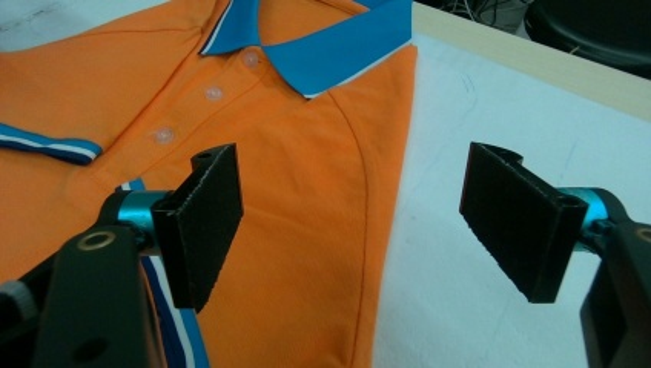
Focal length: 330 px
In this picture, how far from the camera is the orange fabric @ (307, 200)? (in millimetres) Its depth is about 198 millimetres.
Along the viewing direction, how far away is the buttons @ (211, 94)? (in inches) It's roughly 9.8 inches from the lens.
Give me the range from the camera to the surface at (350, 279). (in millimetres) I'd estimate 168 millimetres.
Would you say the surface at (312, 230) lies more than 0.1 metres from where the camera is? yes
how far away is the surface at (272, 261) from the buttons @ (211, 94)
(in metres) About 0.141 metres.
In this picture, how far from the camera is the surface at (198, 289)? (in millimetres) About 79 millimetres.
